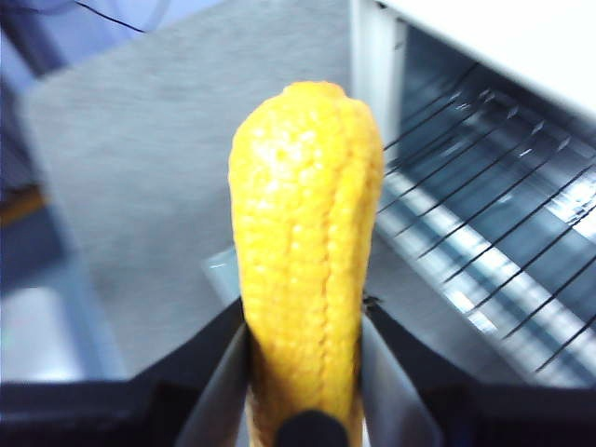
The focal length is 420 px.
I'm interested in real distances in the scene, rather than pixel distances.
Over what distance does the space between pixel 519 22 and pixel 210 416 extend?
0.221 metres

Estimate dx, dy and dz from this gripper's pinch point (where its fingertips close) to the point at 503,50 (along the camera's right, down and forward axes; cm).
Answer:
(9.4, -10.8, 6.7)

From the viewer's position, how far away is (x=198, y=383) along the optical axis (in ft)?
0.261

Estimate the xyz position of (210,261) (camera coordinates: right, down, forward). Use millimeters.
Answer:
(-88, 36, 392)

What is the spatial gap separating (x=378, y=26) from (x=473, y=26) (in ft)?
0.197

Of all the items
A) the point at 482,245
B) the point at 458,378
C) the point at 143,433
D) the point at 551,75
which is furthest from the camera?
the point at 482,245

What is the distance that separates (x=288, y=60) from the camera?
0.555 metres

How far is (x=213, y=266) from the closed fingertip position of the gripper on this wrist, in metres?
0.267

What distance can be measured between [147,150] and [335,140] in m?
0.446

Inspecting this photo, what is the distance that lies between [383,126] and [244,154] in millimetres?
248

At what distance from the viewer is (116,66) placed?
1.940 feet

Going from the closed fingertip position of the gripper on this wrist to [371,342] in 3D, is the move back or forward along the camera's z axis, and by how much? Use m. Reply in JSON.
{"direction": "back", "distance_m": 0.028}

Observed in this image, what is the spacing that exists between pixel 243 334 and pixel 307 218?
37mm

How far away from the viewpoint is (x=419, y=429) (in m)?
0.076

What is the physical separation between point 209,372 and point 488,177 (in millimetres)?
351

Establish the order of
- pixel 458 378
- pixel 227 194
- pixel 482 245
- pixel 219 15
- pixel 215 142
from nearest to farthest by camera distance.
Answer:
pixel 458 378 < pixel 482 245 < pixel 227 194 < pixel 215 142 < pixel 219 15

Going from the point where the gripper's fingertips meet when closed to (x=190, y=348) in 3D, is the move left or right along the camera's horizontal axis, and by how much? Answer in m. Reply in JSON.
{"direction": "left", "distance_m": 0.025}

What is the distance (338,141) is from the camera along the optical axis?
89 millimetres

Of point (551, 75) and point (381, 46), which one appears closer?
point (551, 75)

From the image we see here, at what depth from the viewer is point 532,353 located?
0.310 m

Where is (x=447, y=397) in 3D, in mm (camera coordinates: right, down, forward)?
(23, 28, 67)

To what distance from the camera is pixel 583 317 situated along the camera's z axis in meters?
0.294

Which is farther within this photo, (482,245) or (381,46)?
(482,245)

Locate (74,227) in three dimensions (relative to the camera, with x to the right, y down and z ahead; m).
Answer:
(-0.238, 0.006, 0.435)

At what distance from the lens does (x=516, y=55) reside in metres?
0.197

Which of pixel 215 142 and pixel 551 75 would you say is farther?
pixel 215 142

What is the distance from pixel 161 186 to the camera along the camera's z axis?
0.452m
